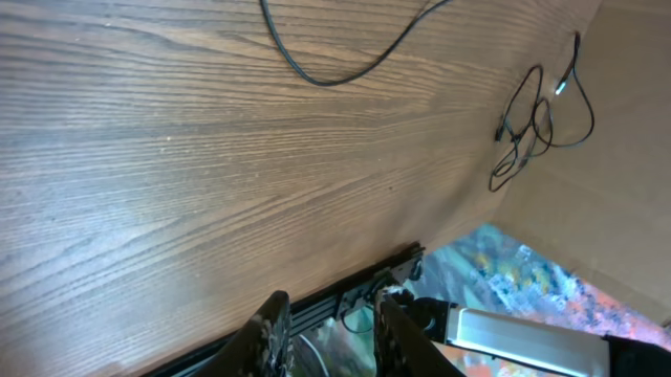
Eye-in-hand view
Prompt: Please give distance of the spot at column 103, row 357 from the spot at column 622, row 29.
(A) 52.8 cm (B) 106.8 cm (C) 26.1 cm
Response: B

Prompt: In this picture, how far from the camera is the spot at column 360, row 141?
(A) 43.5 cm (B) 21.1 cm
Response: A

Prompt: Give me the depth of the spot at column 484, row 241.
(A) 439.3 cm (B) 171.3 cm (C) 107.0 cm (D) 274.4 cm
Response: C

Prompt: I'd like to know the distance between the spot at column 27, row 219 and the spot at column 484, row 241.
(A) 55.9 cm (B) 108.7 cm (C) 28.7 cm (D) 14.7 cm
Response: B

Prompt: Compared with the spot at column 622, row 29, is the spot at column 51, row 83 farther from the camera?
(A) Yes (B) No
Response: B

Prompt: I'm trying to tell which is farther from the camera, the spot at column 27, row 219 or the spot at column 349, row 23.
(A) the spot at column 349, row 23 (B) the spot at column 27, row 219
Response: A

